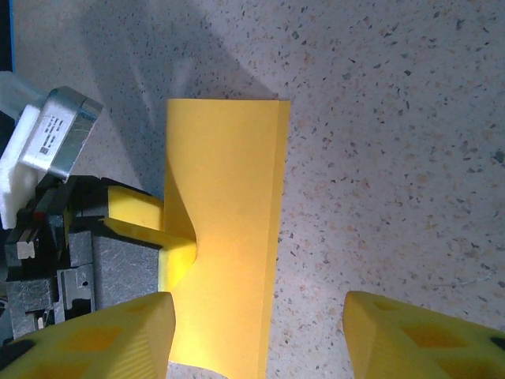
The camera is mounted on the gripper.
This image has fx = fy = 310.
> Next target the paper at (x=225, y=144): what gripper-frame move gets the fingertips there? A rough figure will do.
19 mm left, 15 mm up and 116 mm forward
